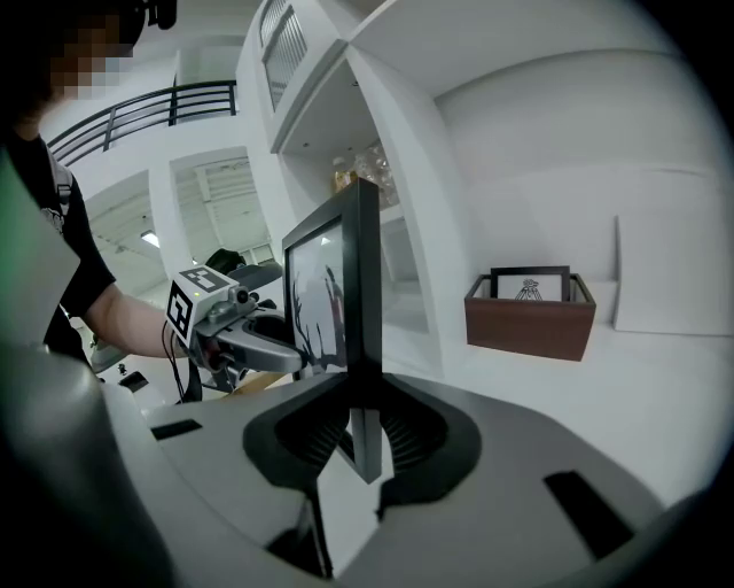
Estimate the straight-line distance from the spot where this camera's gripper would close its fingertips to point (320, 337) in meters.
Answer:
0.05

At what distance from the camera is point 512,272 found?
0.915 ft

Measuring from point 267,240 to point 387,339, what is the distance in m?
5.20

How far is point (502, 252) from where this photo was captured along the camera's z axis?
0.31 meters

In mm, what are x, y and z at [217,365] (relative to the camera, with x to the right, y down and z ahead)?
(-182, 90, 160)

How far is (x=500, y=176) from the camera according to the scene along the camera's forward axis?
25.2cm

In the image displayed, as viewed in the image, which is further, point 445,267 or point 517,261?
point 517,261

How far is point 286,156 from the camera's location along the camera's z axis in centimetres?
31.8

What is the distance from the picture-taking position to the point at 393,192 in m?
0.20

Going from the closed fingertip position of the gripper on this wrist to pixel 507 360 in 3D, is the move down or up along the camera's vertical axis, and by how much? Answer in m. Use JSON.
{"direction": "down", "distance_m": 0.058}

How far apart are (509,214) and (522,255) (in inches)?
3.42

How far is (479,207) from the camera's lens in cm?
30.8

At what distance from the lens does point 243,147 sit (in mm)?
1237

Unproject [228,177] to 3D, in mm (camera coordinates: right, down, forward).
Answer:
(-1993, -1622, 1812)

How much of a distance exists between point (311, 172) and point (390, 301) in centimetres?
41.8

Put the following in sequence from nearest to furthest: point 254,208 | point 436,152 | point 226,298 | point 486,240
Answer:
1. point 226,298
2. point 436,152
3. point 486,240
4. point 254,208

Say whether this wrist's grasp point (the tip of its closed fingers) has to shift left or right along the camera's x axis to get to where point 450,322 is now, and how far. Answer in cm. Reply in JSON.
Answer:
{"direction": "right", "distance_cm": 12.7}

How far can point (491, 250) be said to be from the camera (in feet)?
1.07

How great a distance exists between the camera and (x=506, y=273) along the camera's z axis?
0.943 ft

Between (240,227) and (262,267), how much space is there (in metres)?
3.74

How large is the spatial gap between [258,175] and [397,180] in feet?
5.28

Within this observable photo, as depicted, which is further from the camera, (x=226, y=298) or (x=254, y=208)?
(x=254, y=208)

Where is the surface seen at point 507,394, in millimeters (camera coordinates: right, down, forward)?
(188, 140, 176)

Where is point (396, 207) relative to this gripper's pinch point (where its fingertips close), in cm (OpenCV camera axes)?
(3.9, -14.9, 8.1)

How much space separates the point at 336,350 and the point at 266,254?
18.598 ft

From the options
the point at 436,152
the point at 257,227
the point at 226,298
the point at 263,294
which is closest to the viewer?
the point at 226,298

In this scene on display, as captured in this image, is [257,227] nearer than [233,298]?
No
